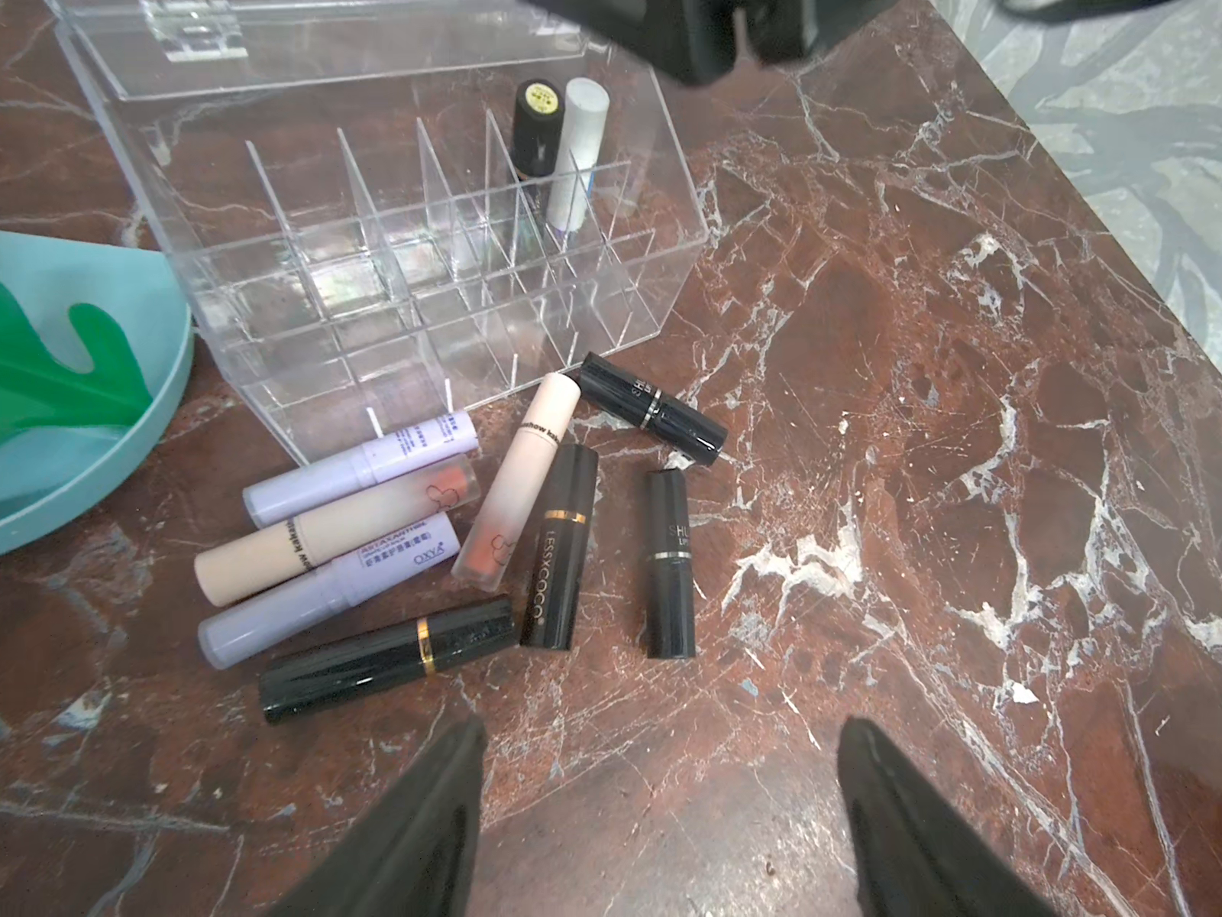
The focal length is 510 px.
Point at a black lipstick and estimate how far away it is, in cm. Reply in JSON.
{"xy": [612, 390], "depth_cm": 24.0}
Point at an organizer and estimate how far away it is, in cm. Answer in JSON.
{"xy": [389, 291], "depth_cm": 23.8}
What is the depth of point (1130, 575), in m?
0.327
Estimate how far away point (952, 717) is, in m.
0.253
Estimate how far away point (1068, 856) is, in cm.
24.6
